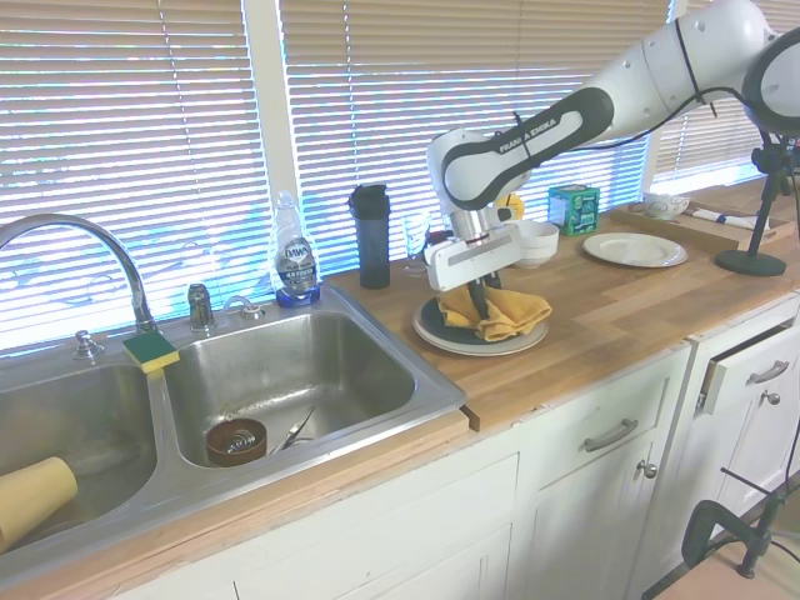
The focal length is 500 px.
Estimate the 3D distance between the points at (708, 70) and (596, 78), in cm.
12.3
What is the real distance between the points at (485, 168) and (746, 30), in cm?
32.4
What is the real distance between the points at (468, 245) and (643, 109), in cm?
34.5
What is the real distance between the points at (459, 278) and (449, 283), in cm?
2.2
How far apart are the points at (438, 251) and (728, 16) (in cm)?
48.4
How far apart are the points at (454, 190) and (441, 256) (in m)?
0.147
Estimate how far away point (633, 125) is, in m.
0.640
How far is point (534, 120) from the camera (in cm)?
66.0
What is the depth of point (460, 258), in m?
0.874
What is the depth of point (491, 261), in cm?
89.9
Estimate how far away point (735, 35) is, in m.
0.548
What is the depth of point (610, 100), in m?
0.621
